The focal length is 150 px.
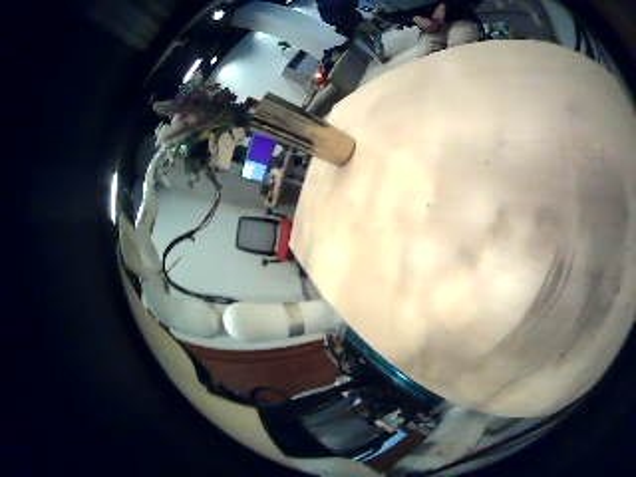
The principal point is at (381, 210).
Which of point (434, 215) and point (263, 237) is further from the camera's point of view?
point (263, 237)

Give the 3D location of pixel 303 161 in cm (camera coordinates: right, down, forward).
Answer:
(-130.6, -79.3, 221.3)

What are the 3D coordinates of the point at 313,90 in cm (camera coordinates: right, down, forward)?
(-170.3, -294.2, 281.1)

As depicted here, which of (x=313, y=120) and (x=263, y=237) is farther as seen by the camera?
(x=263, y=237)

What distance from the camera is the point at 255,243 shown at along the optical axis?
1391 millimetres

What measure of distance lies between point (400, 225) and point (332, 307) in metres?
0.294

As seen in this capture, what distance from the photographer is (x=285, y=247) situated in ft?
4.786

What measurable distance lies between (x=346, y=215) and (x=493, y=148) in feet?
1.104

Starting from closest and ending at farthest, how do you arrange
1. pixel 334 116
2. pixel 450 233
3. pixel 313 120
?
pixel 450 233 < pixel 313 120 < pixel 334 116

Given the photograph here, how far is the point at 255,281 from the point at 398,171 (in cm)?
216.6

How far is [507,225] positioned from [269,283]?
229.0cm

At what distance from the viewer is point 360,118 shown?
17.43 inches

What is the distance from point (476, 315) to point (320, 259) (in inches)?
16.11

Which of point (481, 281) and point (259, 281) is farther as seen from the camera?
point (259, 281)

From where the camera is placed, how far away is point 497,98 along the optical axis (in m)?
0.174

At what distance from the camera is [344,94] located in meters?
2.169

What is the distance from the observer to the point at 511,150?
159 millimetres

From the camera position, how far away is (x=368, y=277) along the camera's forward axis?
11.10 inches

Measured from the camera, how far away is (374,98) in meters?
0.423

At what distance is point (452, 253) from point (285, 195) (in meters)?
2.448

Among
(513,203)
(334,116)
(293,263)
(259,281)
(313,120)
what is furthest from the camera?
(293,263)

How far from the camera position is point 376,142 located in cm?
35.7

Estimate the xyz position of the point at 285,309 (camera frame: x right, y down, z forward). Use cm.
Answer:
(-24.8, 25.3, 29.1)
